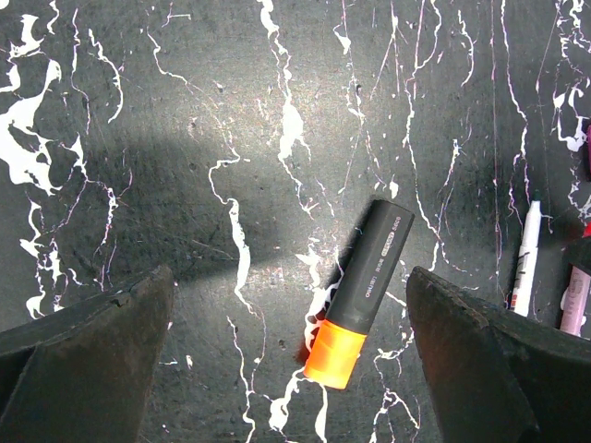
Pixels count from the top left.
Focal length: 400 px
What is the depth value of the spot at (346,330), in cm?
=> around 21.5 centimeters
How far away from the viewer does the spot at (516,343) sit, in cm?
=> around 7.6 centimeters
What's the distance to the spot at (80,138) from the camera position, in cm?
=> around 18.2 centimeters
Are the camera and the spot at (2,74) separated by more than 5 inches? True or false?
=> true
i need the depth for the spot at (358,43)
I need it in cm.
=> around 20.9 centimeters
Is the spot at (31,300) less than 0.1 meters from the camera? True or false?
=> false
